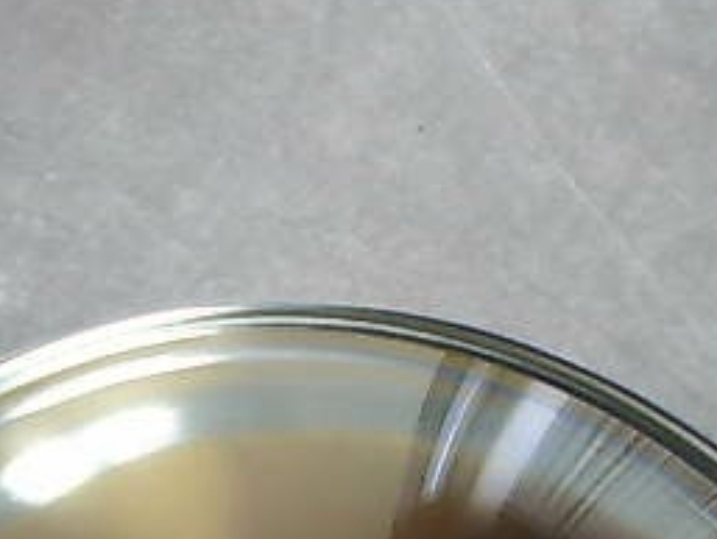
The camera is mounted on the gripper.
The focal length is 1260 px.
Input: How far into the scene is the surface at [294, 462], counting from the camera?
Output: about 6.8 inches
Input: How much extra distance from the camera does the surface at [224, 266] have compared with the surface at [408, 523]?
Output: about 8.0 inches
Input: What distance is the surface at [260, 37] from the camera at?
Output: about 17.0 inches
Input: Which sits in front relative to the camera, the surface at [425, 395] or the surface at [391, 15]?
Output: the surface at [425, 395]
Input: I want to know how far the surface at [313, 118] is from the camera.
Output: about 16.1 inches
